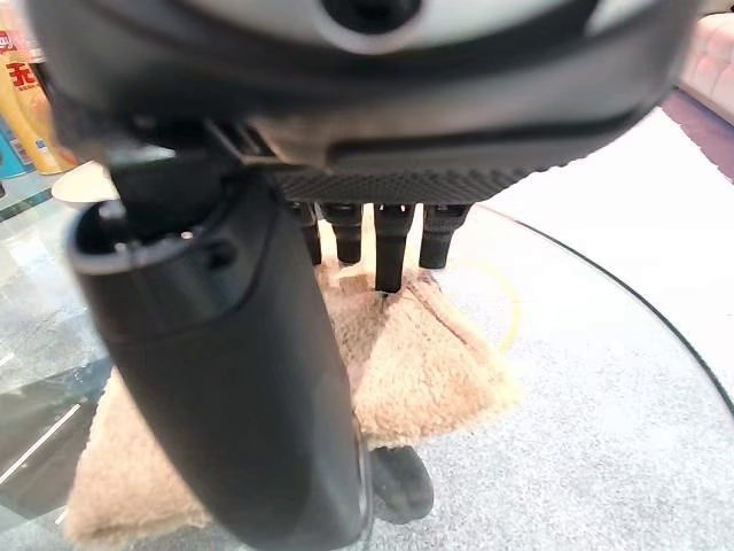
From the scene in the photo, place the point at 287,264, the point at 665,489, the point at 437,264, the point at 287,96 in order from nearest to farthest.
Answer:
1. the point at 287,96
2. the point at 287,264
3. the point at 437,264
4. the point at 665,489

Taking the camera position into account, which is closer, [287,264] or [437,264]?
[287,264]

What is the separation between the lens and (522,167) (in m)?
0.062

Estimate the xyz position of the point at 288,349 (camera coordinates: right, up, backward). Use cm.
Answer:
(-1.7, -1.4, -7.4)

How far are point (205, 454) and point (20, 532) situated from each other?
0.204m

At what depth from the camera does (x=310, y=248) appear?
14.0cm

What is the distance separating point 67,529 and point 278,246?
130 mm

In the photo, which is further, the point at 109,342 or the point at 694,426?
the point at 694,426

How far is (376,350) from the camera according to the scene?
127mm

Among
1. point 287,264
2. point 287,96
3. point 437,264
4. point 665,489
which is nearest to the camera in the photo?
point 287,96

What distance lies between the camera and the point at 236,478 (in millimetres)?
79

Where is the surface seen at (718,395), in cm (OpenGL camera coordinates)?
(57.3, -17.8, -55.6)

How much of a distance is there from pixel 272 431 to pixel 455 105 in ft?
0.238

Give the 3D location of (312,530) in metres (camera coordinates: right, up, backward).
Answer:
(-0.015, -0.068, -0.096)

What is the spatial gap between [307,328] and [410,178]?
0.131 feet

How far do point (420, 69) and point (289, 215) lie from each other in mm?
37

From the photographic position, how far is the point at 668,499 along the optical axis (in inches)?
17.80

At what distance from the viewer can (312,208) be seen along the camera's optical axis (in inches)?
4.99

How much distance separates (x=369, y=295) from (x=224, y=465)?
3.24 inches

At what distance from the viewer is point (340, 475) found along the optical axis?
9.7 cm

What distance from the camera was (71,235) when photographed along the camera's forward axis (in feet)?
0.198

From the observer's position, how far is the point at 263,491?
0.271 ft

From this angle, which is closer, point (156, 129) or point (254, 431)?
point (156, 129)
